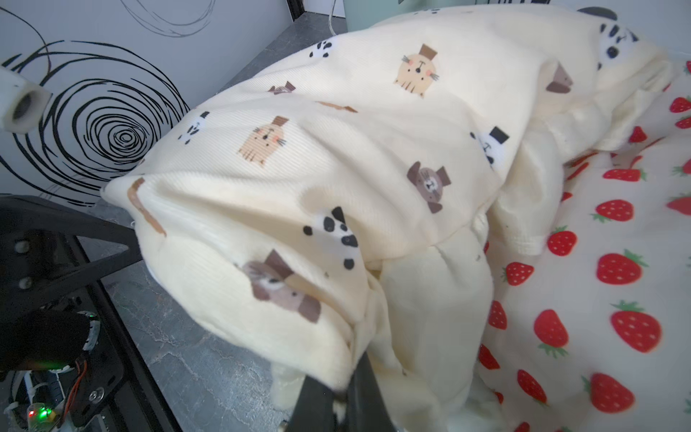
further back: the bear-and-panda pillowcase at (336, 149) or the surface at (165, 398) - the surface at (165, 398)
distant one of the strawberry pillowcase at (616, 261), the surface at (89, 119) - the surface at (89, 119)
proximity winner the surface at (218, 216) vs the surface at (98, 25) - the surface at (218, 216)
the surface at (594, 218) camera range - 0.160 meters
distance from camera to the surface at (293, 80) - 0.211 meters
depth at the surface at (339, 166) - 0.130 meters
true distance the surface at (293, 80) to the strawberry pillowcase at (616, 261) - 0.254 meters
